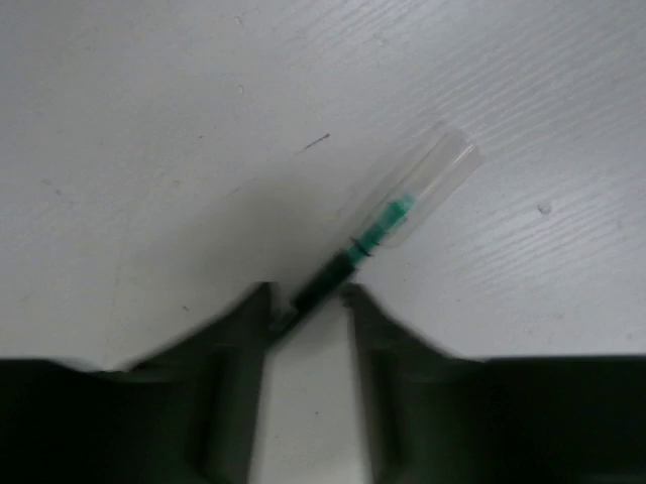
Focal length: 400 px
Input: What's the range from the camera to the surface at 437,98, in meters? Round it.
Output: The camera is 0.13 m from the surface at 437,98.
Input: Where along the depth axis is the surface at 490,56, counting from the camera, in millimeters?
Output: About 121 mm.
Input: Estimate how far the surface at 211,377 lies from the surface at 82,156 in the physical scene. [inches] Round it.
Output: Roughly 4 in in a straight line.
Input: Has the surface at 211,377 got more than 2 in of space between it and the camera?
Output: Yes.
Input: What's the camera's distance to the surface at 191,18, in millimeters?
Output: Maybe 121 mm.
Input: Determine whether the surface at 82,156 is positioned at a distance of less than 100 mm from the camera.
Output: No.
